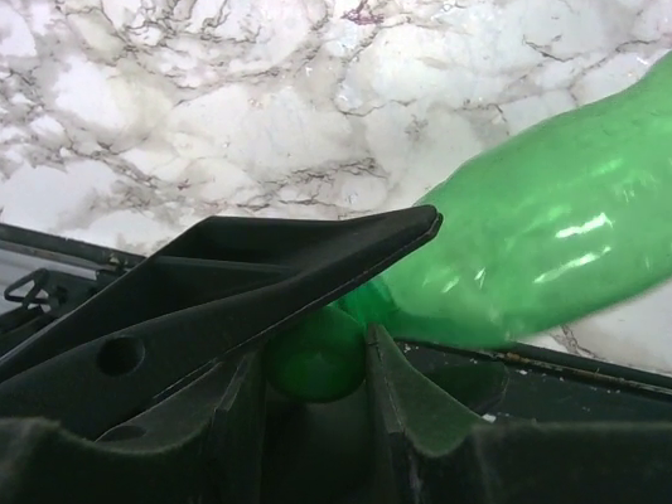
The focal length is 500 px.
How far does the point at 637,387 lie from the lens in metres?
0.33

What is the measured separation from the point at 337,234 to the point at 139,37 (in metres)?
0.35

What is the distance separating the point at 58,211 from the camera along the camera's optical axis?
50.5cm

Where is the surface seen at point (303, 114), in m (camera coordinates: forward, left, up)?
(0.363, 0.024, 0.100)

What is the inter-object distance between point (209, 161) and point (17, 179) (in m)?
0.25

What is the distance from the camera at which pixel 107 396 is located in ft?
0.34

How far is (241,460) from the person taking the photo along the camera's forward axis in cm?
8.0

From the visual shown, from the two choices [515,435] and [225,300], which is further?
[225,300]

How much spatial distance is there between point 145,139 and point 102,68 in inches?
2.62

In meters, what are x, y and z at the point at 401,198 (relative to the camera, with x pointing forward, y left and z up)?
(0.354, -0.047, 0.038)

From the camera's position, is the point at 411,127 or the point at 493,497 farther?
the point at 411,127

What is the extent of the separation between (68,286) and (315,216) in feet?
1.00

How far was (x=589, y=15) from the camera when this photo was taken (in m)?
0.28

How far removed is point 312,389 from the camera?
135 mm

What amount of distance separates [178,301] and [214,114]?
0.29 m

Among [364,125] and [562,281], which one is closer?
[562,281]

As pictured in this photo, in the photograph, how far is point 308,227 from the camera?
0.449 ft

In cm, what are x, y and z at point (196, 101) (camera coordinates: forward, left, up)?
(39.5, 11.0, 11.9)

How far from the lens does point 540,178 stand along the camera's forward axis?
14.0 cm

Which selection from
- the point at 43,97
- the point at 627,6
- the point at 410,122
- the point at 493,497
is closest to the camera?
the point at 493,497

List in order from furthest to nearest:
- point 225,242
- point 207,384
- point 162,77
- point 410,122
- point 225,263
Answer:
point 162,77 → point 410,122 → point 225,242 → point 225,263 → point 207,384

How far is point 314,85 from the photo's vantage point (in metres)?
0.35

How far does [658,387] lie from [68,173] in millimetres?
530
